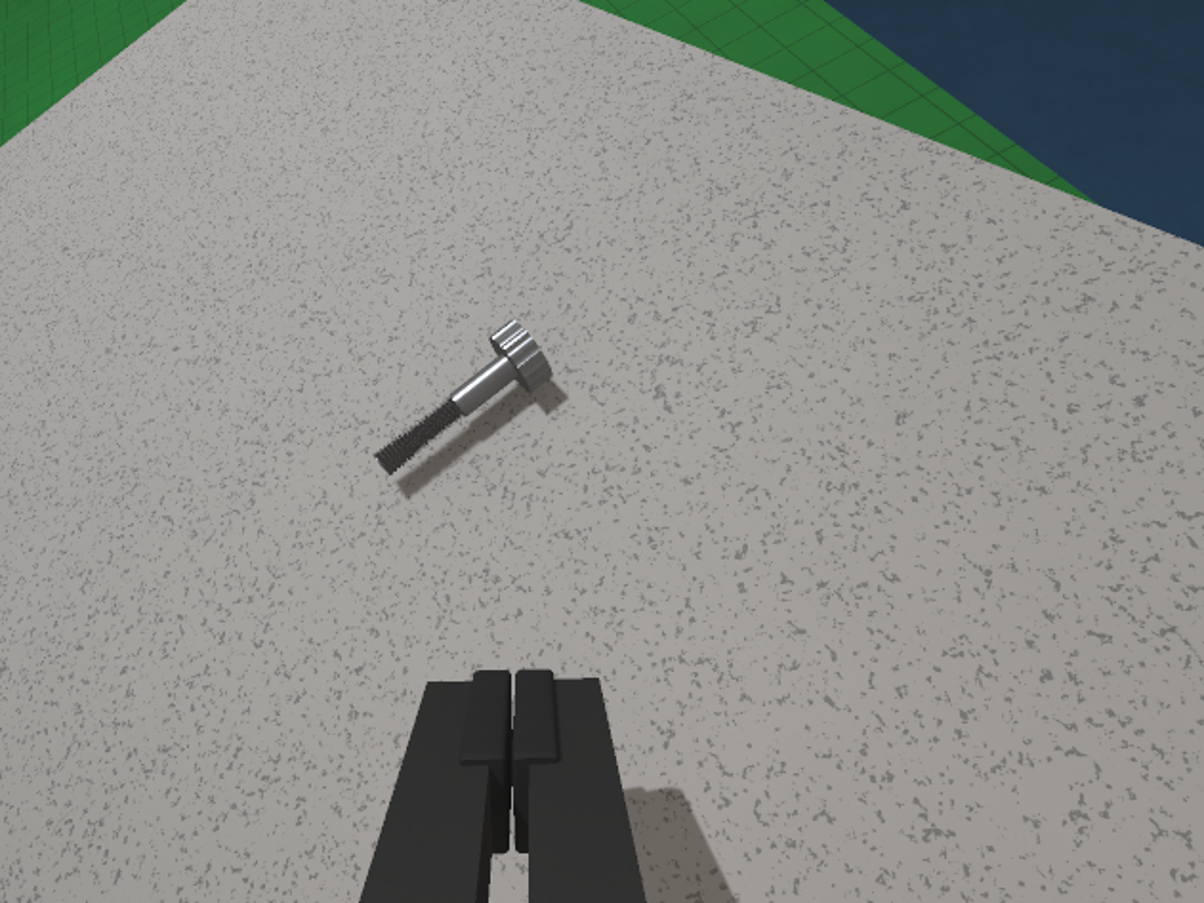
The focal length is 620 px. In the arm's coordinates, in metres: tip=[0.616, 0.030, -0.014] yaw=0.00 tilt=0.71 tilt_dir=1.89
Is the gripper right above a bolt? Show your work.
Bolt: pixel (474, 392)
Going straight down, the gripper lands at: (559, 725)
Offset right in the image ≈ -0.018 m
Offset up in the image ≈ 0.086 m
Image right, in the arm's axes = (cos(yaw), sin(yaw)) = (cos(0.00), sin(0.00)) = (1.000, 0.000)
Image up, in the arm's axes = (-sin(yaw), cos(yaw)) = (0.000, 1.000)
Move = offset right × image right + offset up × image up = -0.018 × (1.000, 0.000) + 0.086 × (0.000, 1.000) = (-0.018, 0.086) m
Goal = tip + move = (0.616, 0.030) + (-0.018, 0.086) = (0.598, 0.116) m
Length of the move = √((-0.018)² + 0.086²) = 0.088 m
Lined up (within 0.02 m)? 0.088 ≥ 0.02, so no
